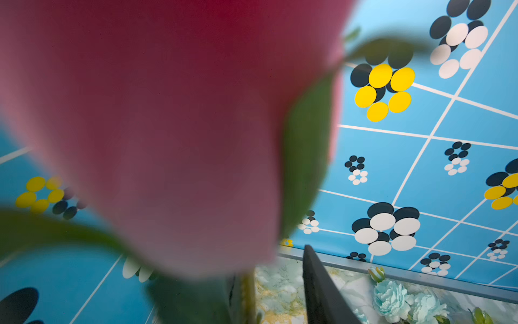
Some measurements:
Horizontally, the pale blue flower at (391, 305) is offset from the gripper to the right.
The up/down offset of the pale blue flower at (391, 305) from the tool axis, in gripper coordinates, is 0.335 metres down.
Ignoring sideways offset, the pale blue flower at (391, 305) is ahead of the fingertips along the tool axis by 0.132 metres.
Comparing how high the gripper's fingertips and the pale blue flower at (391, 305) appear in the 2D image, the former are higher.
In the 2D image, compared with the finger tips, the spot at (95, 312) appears lower.
